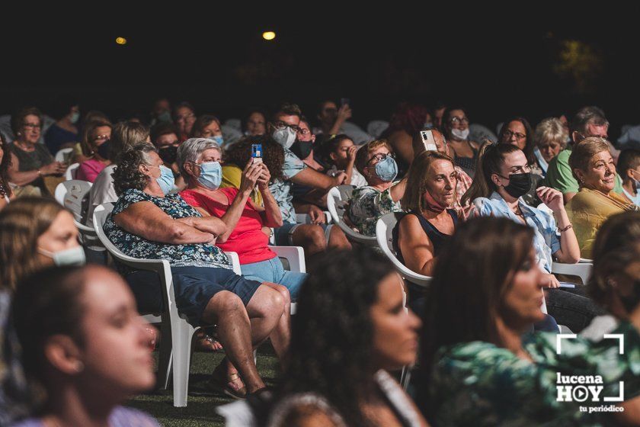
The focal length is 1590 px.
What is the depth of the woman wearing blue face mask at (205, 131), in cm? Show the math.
Opposite edges: (190, 133), (224, 144)
Real span ≈ 29.1 cm
Span in the image = √((224 - 190)² + (144 - 133)²) = 36 px
Depth = focal length · real span / span in the image = 1590 · 29.1 / 36 = 1285.2 cm
